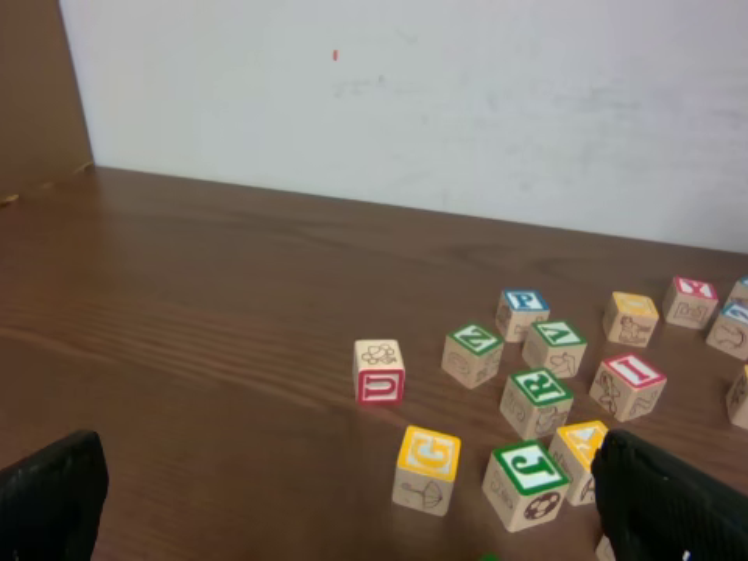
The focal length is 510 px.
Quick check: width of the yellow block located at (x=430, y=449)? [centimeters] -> 2.9 centimeters
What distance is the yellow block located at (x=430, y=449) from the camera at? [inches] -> 10.5 inches
